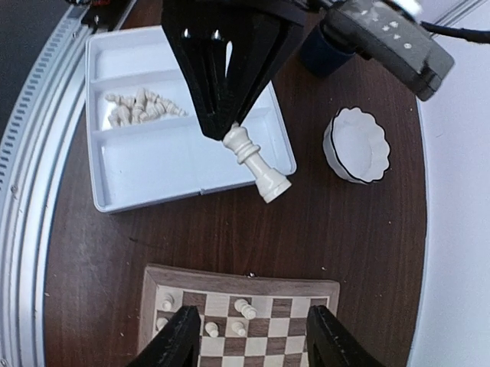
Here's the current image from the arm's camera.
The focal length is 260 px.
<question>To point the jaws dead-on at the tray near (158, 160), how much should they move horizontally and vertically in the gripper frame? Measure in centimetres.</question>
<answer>12.6 centimetres to the left and 2.5 centimetres down</answer>
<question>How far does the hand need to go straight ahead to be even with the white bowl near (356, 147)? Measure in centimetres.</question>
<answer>37.6 centimetres</answer>
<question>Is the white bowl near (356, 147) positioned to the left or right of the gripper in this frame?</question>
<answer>right</answer>
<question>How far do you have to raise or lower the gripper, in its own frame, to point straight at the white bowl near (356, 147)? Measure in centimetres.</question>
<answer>3.5 centimetres down</answer>
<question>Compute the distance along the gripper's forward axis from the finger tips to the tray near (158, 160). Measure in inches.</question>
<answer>10.3 inches</answer>
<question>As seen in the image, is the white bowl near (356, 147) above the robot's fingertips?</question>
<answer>yes</answer>
